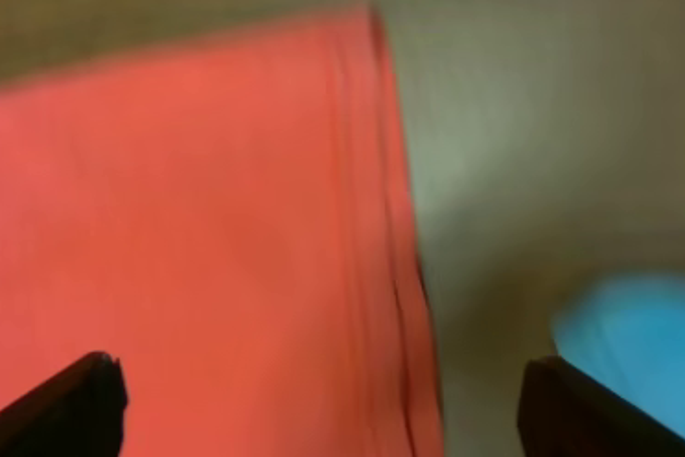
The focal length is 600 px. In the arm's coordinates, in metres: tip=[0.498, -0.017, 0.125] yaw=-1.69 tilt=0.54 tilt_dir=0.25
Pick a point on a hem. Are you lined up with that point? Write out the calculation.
Hem: pixel (382, 209)
Where the gripper would land: (397, 286)
Gap right in the image ~ -0.005 m
Gap up in the image ~ 0.029 m
Image right, in the arm's axes = (cos(yaw), sin(yaw)) = (cos(-1.69), sin(-1.69)) = (-0.119, -0.993)
Image up, in the arm's axes = (-sin(yaw), cos(yaw)) = (0.993, -0.119)
Move = gap right * image right + gap up * image up = -0.005 * (-0.119, -0.993) + 0.029 * (0.993, -0.119) = (0.029, 0.002) m
Goal = tip + move = (0.498, -0.017) + (0.029, 0.002) = (0.527, -0.015) m
Distance to move = sqrt(0.029**2 + 0.002**2) = 0.029 m
Lined up (within 0.02 m)? 0.029 >= 0.02, so no
